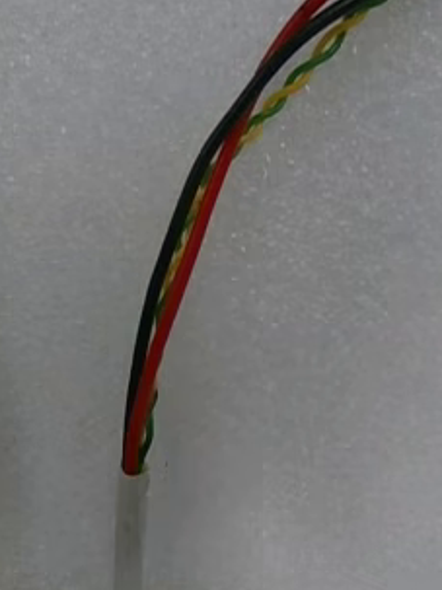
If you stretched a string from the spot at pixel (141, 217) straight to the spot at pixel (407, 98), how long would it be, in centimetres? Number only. 4.1
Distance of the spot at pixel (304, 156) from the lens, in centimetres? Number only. 10.9
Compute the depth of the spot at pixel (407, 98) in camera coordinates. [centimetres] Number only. 10.7
